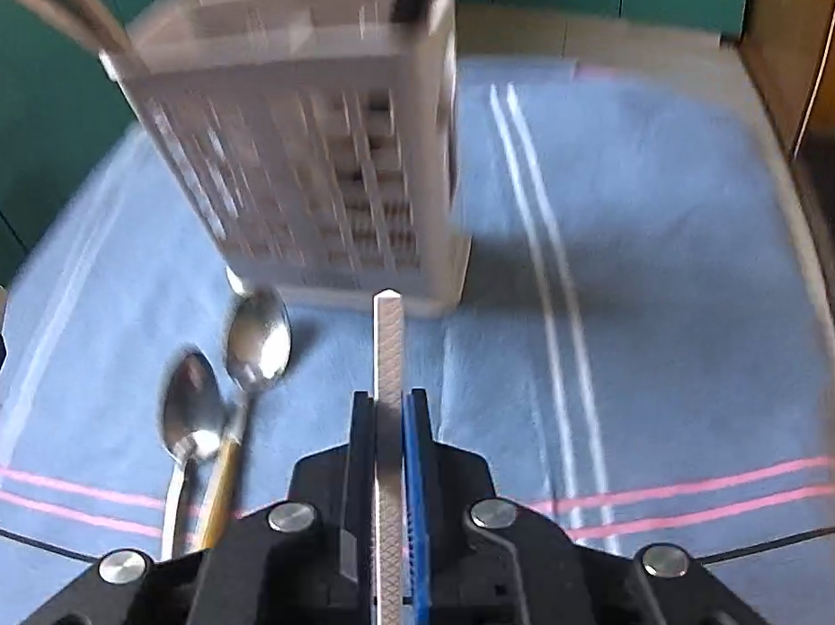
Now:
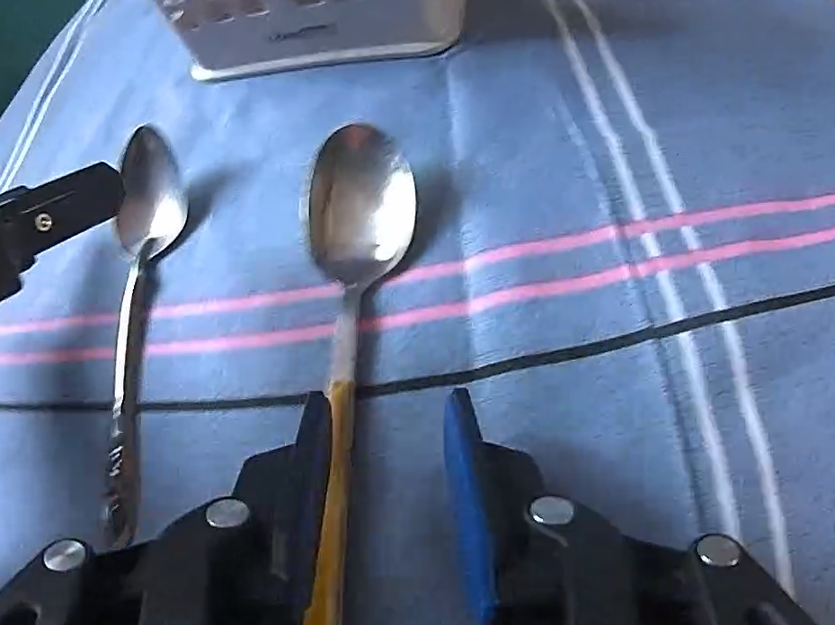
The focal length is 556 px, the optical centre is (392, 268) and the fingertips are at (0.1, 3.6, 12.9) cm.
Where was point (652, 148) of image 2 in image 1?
[594, 435]
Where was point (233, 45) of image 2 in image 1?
[267, 274]
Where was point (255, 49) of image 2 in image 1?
[286, 283]
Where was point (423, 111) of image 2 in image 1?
[423, 376]
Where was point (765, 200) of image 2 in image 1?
[676, 482]
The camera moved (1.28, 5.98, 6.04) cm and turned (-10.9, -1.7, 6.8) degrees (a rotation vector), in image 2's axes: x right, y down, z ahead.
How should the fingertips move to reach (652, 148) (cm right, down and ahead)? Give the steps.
In image 1: (594, 435)
Lens distortion: too large to triangulate
Depth by eye ≈ 17.5 cm
Right of the camera ≈ 9.0 cm
Down from the camera ≈ -4.2 cm
From the fingertips = (right, down, depth) − fingertips = (9.0, -4.2, 17.5) − (0.1, 3.6, 12.9) = (8.9, -7.8, 4.6) cm
Between the fingers? no
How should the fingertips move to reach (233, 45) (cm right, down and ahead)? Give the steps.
In image 1: (267, 274)
Lens distortion: too large to triangulate
Depth by eye ≈ 24.1 cm
Right of the camera ≈ -7.6 cm
Down from the camera ≈ -10.6 cm
From the fingertips = (right, down, depth) − fingertips = (-7.6, -10.6, 24.1) − (0.1, 3.6, 12.9) = (-7.7, -14.2, 11.2) cm
Between the fingers? no
